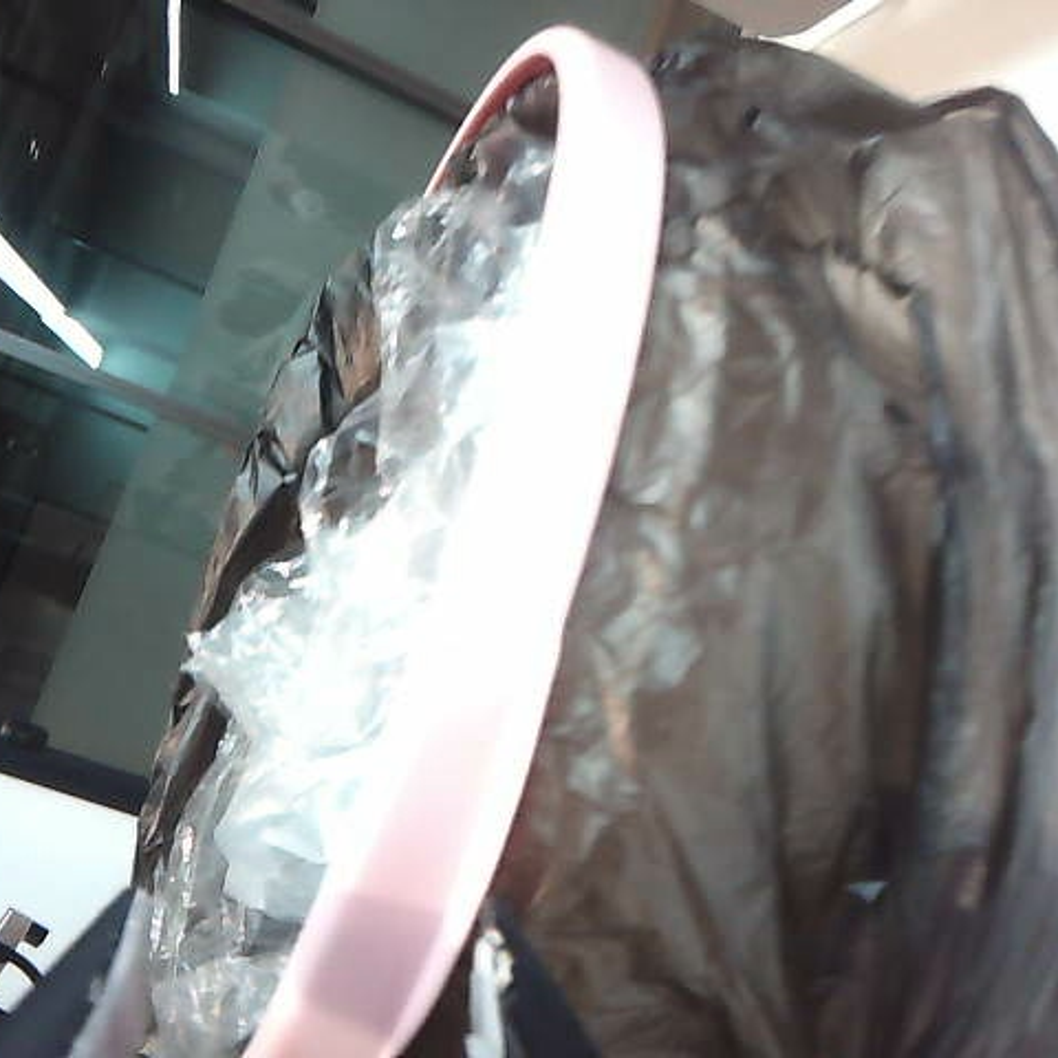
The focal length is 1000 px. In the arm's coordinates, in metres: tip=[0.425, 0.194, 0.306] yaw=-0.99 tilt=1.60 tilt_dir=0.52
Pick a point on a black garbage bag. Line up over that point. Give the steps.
Black garbage bag: pixel (803, 832)
Where the gripper would land: (422, 953)
Error right in the picture ~ 0.013 m
Error up in the picture ~ 0.025 m
Picture right, in the arm's axes = (cos(yaw), sin(yaw)) = (cos(-0.99), sin(-0.99)) = (0.549, -0.836)
Picture up, in the arm's axes = (-sin(yaw), cos(yaw)) = (0.836, 0.549)
Move = error right * picture right + error up * picture up = 0.013 * (0.549, -0.836) + 0.025 * (0.836, 0.549) = (0.028, 0.003) m
New position = tip + move = (0.425, 0.194) + (0.028, 0.003) = (0.453, 0.197) m
Length of the move = sqrt(0.028**2 + 0.003**2) = 0.028 m
Lined up before the move (within 0.02 m)? 0.028 >= 0.02, so no
